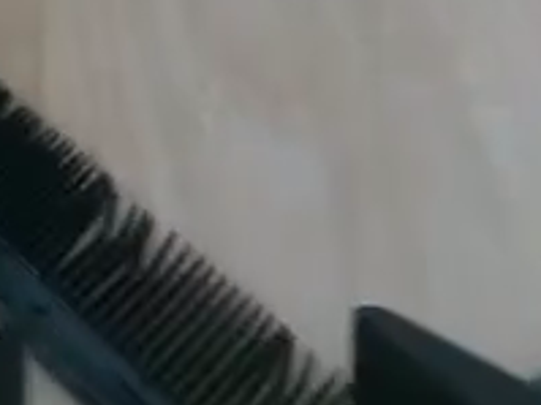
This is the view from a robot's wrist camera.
What's the range from the camera to the spot at [178, 381] in metres? Round it.

Looks like 0.13m.

Tell me if the spot at [444, 202] is farther away than the spot at [4, 281]. Yes or no?

yes

Of the spot at [159, 284] and the spot at [493, 91], is the latter farther from the camera? Yes or no?

yes

How far off is the spot at [91, 395] from whoever took this picture in metres? Round it.

0.13m, roughly.

